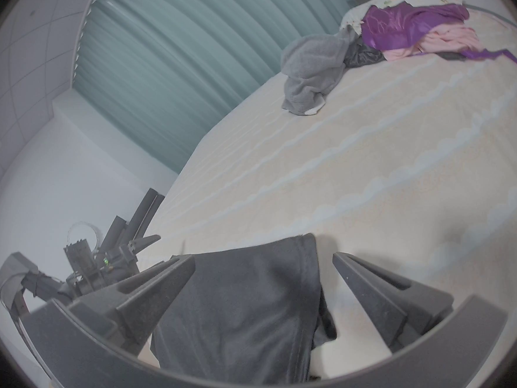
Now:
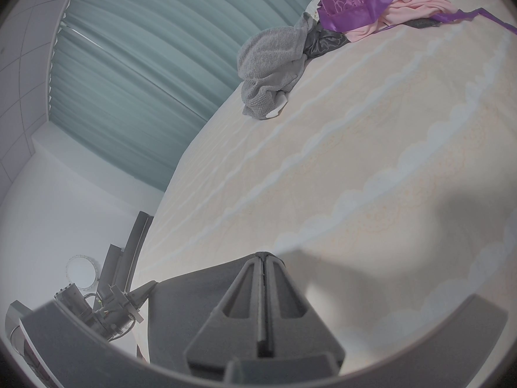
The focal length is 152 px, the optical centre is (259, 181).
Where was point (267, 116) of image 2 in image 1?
[306, 113]
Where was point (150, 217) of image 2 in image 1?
[160, 195]
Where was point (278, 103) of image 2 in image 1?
[316, 103]
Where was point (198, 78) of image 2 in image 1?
[228, 67]
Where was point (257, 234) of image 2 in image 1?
[296, 207]
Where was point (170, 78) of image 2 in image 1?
[200, 63]
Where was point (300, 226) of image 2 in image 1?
[338, 200]
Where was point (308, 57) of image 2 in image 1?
[346, 67]
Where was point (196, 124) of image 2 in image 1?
[221, 112]
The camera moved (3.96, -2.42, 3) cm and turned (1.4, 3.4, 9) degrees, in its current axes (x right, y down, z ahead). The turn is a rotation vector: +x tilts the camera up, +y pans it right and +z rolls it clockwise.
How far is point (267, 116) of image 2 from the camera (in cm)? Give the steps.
Same point in image 1: (306, 113)
Lens distortion: too large to triangulate
Estimated depth ≈ 25.2 cm
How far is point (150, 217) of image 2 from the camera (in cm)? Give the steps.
Same point in image 1: (160, 195)
Lens distortion: too large to triangulate
Estimated depth ≈ 203.7 cm
